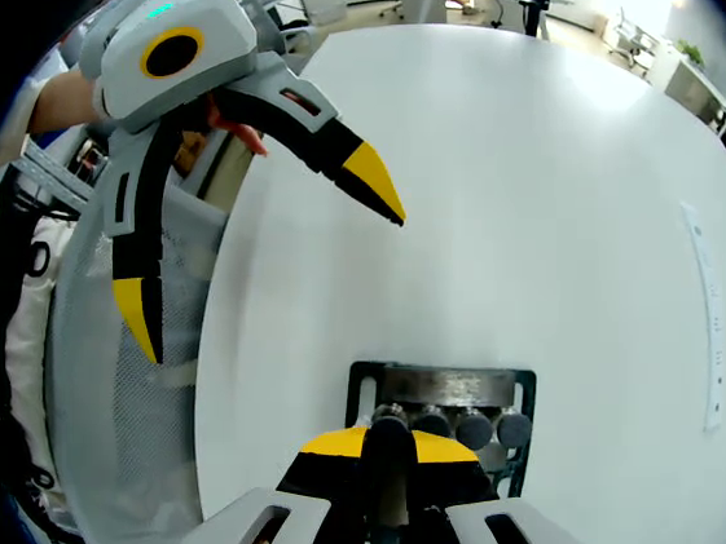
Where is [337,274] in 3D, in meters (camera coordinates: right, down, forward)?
(-0.020, 0.002, 0.217)

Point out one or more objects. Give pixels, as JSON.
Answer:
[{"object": "dark rubber stopper", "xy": [390, 447]}]

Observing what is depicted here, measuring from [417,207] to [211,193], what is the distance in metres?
1.447

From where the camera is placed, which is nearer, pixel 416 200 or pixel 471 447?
pixel 471 447

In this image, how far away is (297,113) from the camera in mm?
119

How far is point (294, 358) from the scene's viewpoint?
7.95 inches

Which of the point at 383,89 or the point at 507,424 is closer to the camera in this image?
the point at 507,424

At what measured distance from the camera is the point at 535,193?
20.5 cm

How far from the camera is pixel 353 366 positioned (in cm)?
18.6

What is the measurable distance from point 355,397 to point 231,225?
0.703 ft

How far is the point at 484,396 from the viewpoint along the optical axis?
0.423 ft

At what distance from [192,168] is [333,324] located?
1.516m

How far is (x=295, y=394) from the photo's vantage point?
0.629ft

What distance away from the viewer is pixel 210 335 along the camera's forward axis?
0.230 metres

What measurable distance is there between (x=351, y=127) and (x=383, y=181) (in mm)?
190

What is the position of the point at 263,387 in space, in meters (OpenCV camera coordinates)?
(-0.083, 0.092, 0.200)

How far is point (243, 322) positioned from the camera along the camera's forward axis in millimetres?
224
